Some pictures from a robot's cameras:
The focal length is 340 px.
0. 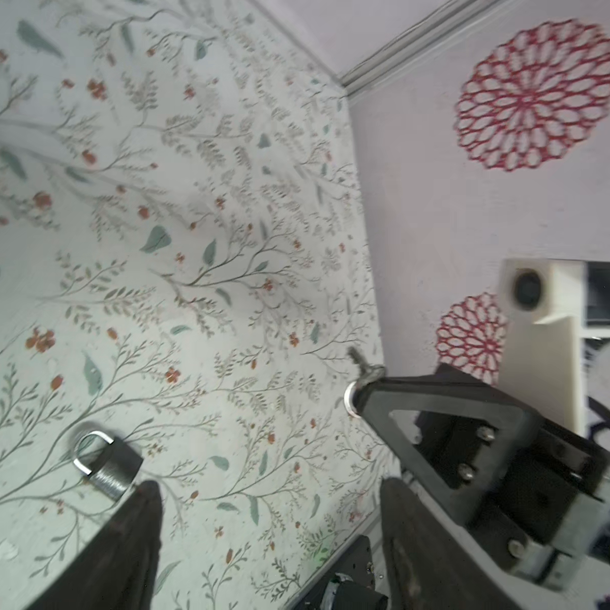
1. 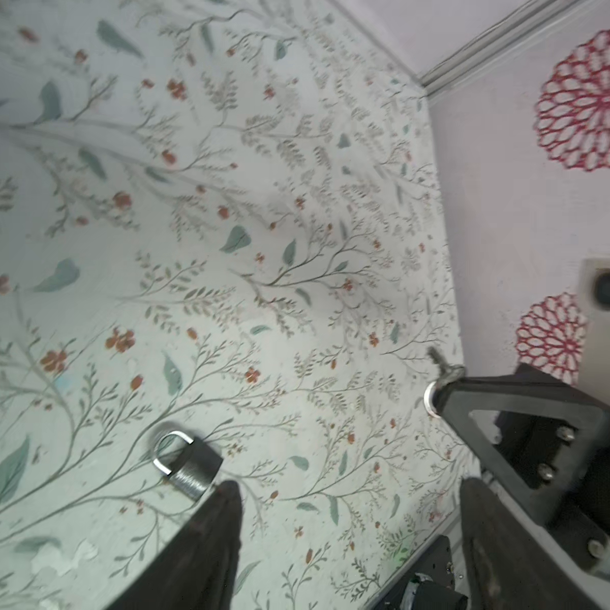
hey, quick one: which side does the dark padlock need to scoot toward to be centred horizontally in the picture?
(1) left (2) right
(2) right
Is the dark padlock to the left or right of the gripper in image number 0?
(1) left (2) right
(1) left
